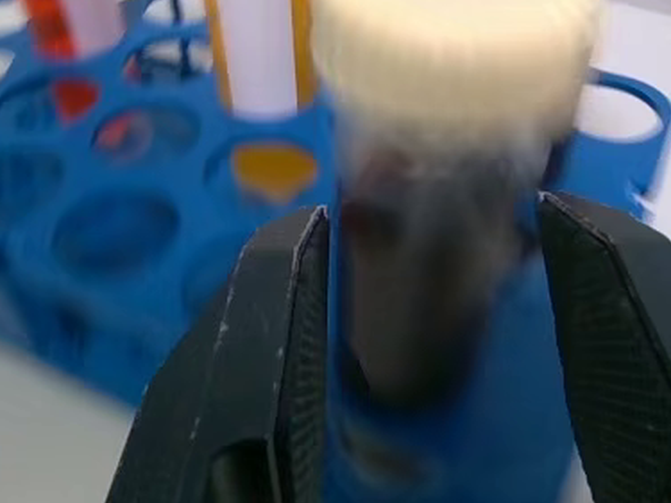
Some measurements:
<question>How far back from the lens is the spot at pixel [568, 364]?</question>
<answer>Roughly 8.5 cm from the viewpoint.</answer>
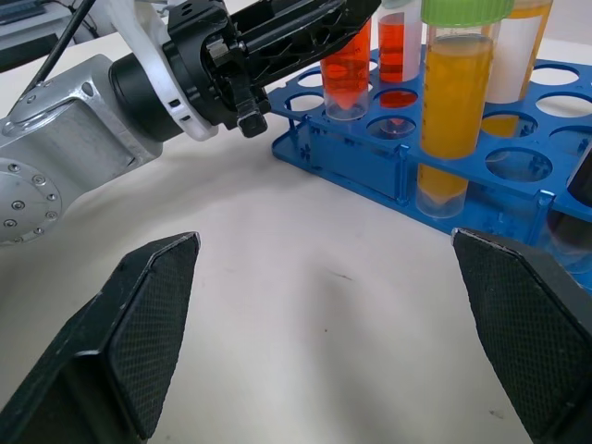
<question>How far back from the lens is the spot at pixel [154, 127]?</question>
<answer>Roughly 19.6 cm from the viewpoint.</answer>
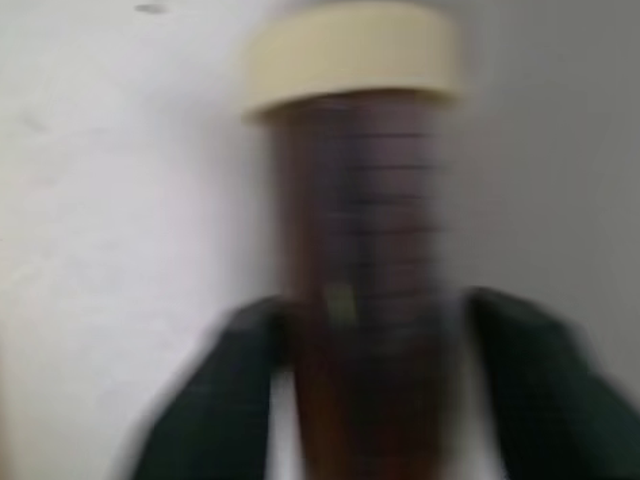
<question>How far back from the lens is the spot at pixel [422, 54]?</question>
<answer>Roughly 7.7 cm from the viewpoint.</answer>
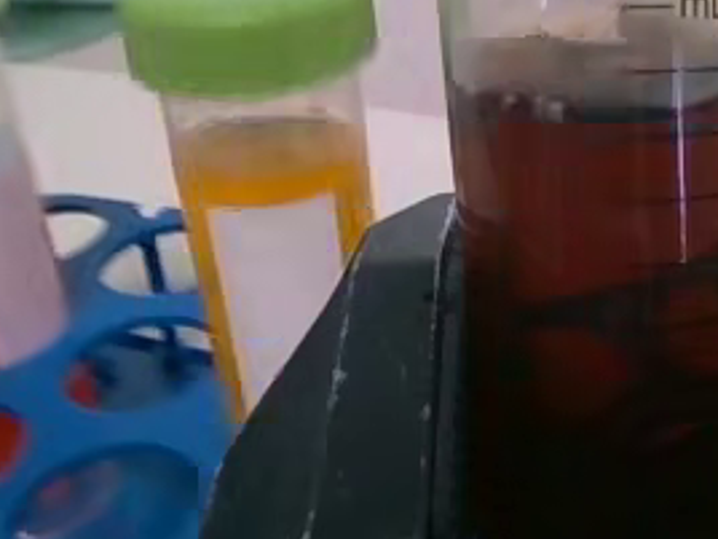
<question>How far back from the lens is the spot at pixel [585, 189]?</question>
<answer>Roughly 7.1 cm from the viewpoint.</answer>
